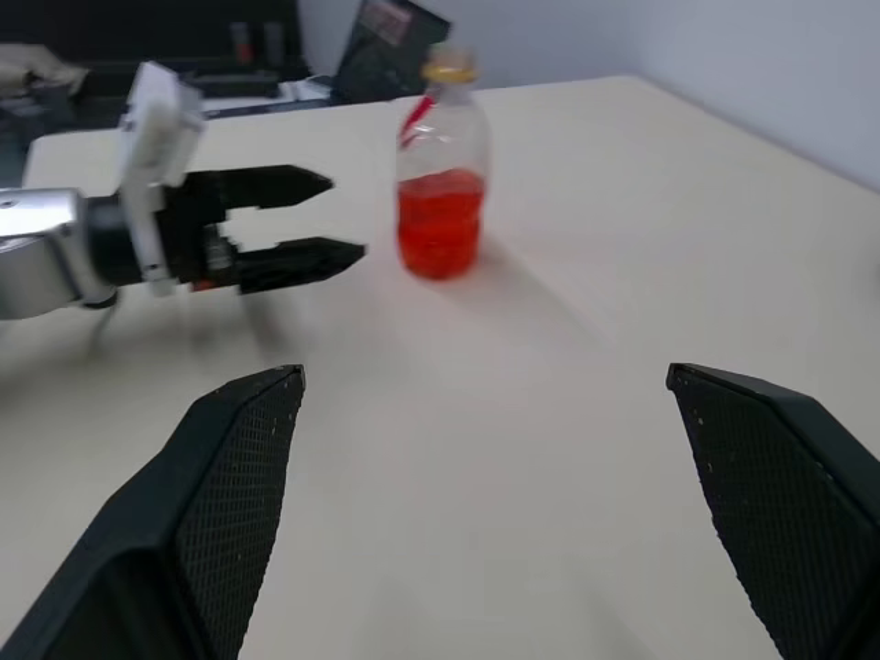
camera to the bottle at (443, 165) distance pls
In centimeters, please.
35.8 cm.
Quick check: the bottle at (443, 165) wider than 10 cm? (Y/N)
N.
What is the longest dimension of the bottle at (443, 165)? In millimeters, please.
160 mm.
